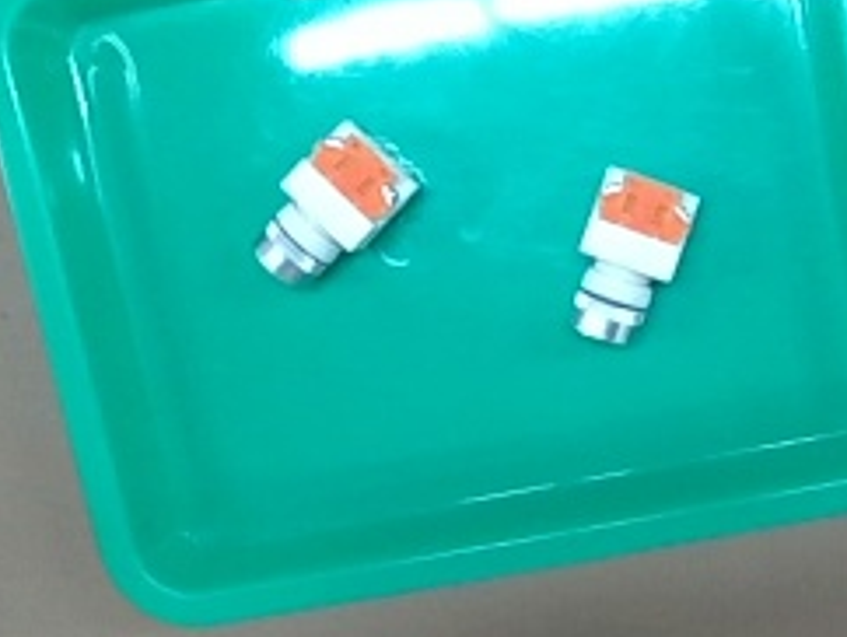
### If the white blocky button at pixel <351, 187> were set centered on the green tray at pixel <547, 15>, would some of the green tray at pixel <547, 15> still show around it when seen from above? Answer in JSON.
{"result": "yes"}

### Held up at the same distance, which would hide a larger area of the wall behind it, the white blocky button at pixel <351, 187> or the green tray at pixel <547, 15>? Answer in JSON.
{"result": "the green tray"}

